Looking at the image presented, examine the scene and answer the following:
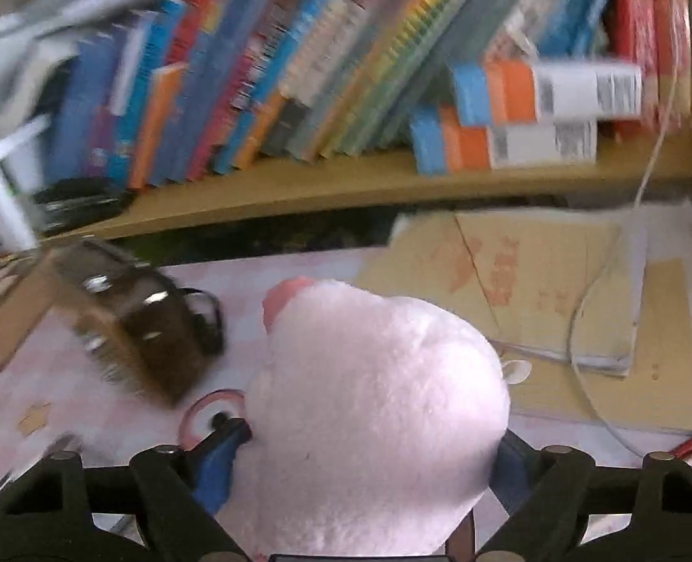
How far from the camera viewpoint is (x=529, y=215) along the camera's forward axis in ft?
1.081

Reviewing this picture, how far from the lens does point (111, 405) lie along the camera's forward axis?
28.6cm

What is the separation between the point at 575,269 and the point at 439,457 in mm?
218

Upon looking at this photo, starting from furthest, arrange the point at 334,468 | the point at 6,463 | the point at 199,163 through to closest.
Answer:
the point at 199,163
the point at 6,463
the point at 334,468

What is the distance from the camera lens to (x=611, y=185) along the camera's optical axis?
0.309 meters

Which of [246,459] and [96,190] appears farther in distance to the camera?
[96,190]

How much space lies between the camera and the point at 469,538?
0.565 feet

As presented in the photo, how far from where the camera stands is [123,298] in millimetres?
229

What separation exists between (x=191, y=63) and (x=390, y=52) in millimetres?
182

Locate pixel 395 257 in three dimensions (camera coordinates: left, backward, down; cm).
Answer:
(-3.5, -33.2, -1.6)

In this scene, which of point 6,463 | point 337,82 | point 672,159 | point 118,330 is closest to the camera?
point 118,330

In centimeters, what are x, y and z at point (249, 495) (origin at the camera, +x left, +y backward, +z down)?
(2.3, -10.1, 5.0)

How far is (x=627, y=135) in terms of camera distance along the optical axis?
0.326 meters

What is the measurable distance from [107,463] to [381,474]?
22.3 centimetres

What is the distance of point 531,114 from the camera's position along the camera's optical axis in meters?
0.304

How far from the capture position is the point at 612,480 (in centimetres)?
7.1

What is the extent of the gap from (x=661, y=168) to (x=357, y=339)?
31.5 centimetres

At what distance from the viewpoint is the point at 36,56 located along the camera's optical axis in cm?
35.3

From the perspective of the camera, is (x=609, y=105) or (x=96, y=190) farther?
(x=96, y=190)

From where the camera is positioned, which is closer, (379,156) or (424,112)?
(424,112)

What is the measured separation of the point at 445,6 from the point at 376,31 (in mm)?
60

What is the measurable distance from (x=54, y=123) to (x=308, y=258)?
38.4cm

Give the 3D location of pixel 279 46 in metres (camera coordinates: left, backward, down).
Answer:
(0.057, -0.364, -0.200)
